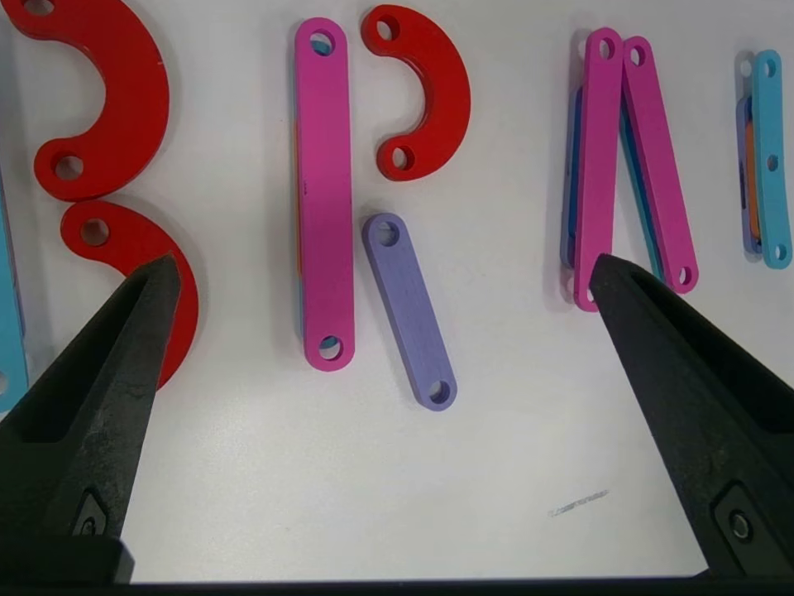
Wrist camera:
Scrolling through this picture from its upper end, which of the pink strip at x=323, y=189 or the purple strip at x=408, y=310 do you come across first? The pink strip.
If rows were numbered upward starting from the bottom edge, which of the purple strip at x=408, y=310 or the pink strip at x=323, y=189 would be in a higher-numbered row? The pink strip.
